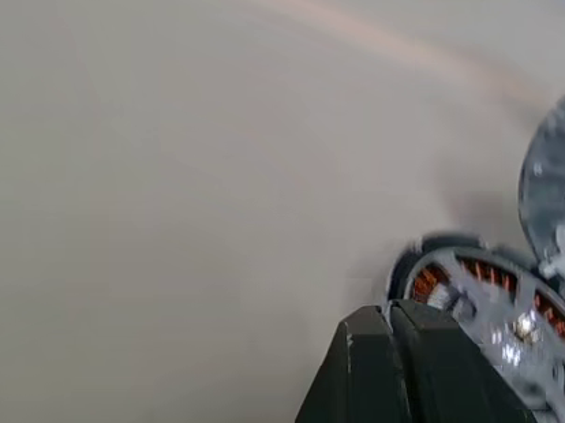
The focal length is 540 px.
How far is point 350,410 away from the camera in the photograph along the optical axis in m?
0.064

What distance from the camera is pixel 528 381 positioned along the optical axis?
0.484 feet

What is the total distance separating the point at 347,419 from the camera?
6.3 cm

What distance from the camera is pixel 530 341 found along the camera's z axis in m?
0.156

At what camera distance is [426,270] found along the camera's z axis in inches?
6.27

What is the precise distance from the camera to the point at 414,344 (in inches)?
2.95

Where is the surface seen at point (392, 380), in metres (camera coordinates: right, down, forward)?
(0.015, 0.023, 0.069)

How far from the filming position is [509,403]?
0.213ft

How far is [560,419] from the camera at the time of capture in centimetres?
14.5

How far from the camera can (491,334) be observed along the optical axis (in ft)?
0.488
